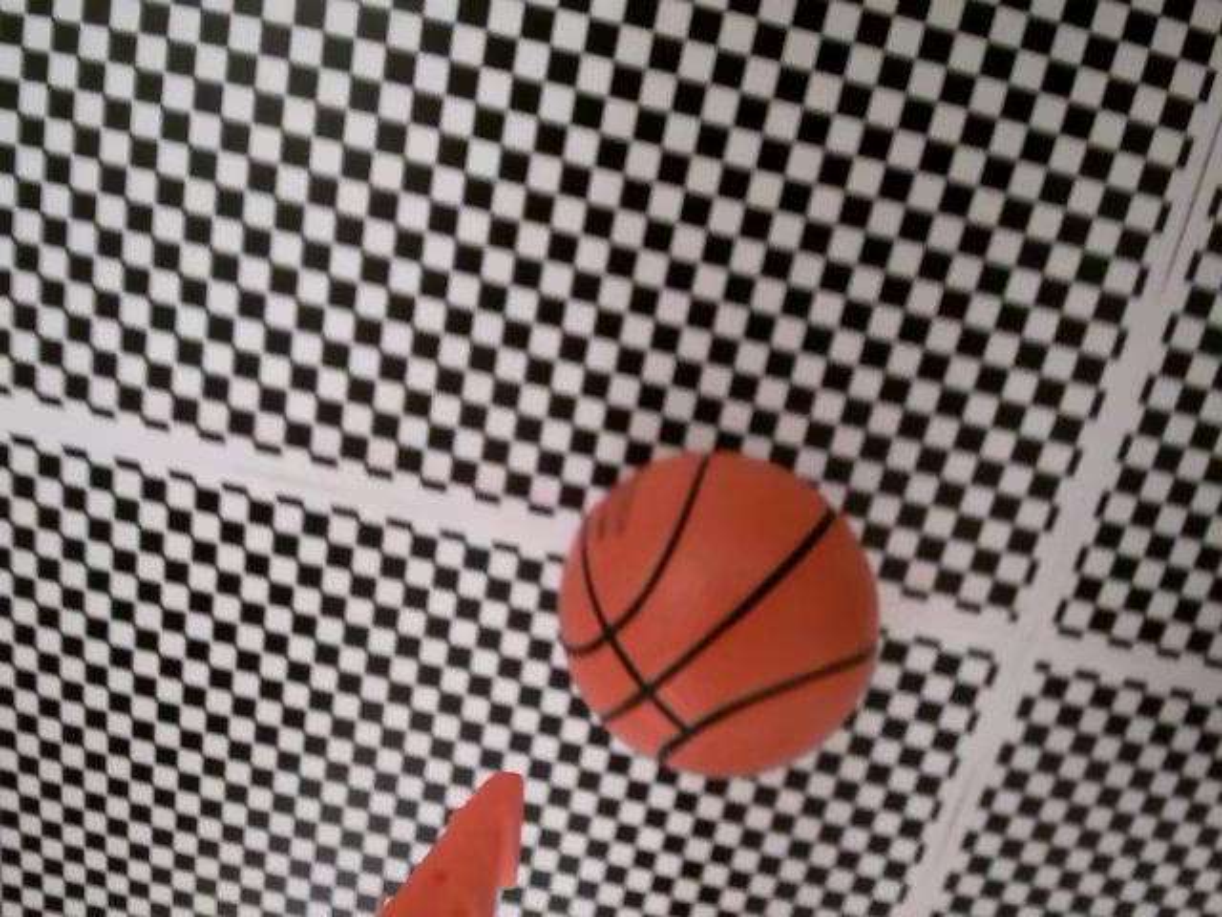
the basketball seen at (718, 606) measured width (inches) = 2.3
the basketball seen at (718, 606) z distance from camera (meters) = 0.111
